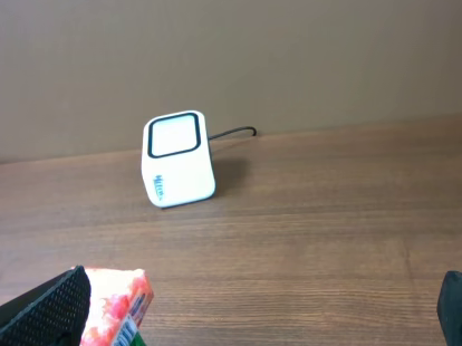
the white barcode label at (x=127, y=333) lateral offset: Left: 7.3 cm
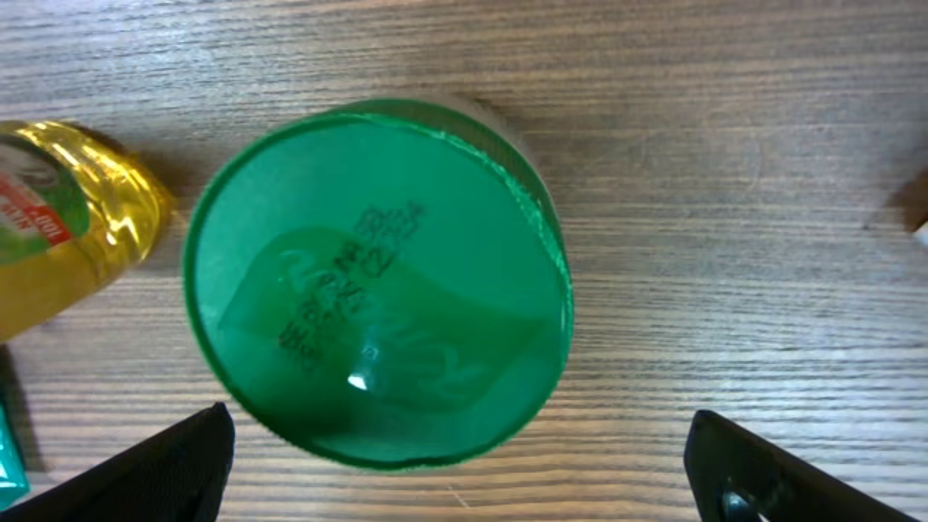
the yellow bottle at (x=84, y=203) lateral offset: Left: 11.2 cm
